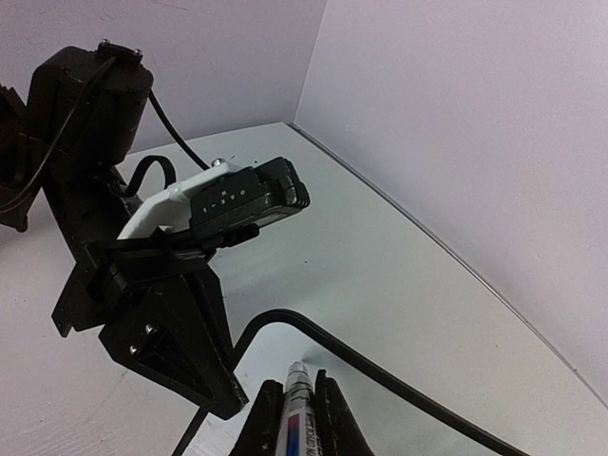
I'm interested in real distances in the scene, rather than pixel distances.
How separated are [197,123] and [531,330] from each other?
740 millimetres

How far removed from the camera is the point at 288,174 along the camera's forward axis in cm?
14.3

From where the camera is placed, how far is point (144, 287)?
14.3cm

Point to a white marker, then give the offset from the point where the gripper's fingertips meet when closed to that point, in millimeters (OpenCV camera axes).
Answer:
(296,400), offset (-2, -4, -12)

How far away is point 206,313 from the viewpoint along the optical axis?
168 millimetres

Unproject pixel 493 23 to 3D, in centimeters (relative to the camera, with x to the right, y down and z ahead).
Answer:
(30.9, -32.4, 37.9)

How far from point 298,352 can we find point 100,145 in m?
0.155

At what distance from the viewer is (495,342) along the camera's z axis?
1.356 feet

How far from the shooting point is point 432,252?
0.532 meters

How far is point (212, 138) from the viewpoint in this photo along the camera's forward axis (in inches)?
24.89

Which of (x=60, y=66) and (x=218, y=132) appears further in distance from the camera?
(x=218, y=132)

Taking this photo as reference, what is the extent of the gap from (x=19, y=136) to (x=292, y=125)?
69.3cm

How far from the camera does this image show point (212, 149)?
0.601 metres

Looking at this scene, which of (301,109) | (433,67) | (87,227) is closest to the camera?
(87,227)

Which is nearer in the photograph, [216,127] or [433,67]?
[433,67]

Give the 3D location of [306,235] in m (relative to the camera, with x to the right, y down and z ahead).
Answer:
(0.014, 0.008, 0.491)

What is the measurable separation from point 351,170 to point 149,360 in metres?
0.606

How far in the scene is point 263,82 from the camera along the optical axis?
2.154 feet
